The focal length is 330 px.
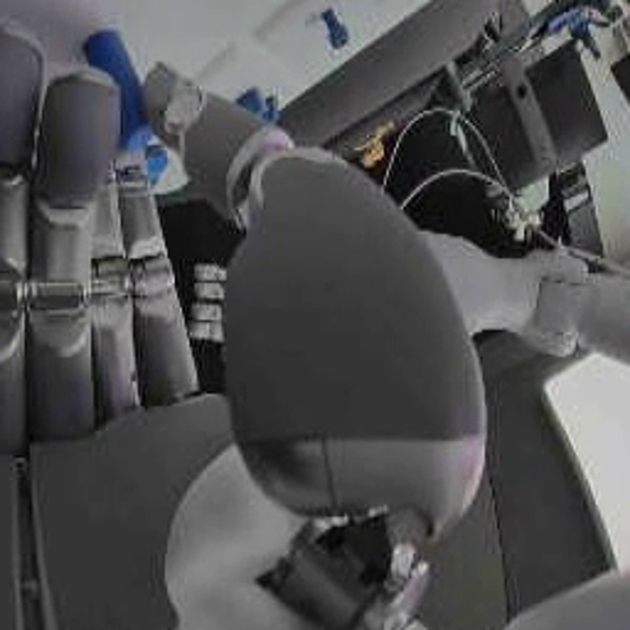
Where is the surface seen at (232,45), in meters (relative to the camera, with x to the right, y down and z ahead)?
(-0.042, -0.126, 0.162)

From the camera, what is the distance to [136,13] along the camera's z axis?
0.095m

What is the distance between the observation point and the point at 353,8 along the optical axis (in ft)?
0.627

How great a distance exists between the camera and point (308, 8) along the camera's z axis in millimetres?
161

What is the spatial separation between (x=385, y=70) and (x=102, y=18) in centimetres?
41.4

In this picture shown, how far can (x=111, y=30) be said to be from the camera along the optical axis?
92 millimetres

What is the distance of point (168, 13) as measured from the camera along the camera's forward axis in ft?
0.352

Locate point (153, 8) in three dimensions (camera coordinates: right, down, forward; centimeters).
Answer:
(-6.2, -10.2, 10.0)

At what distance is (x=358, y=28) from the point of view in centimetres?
22.7

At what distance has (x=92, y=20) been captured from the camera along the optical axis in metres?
0.083

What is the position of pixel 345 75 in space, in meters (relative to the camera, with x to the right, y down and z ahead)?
(0.048, -0.214, 0.344)

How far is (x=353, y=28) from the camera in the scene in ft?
0.732

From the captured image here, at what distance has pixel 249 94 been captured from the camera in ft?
0.708
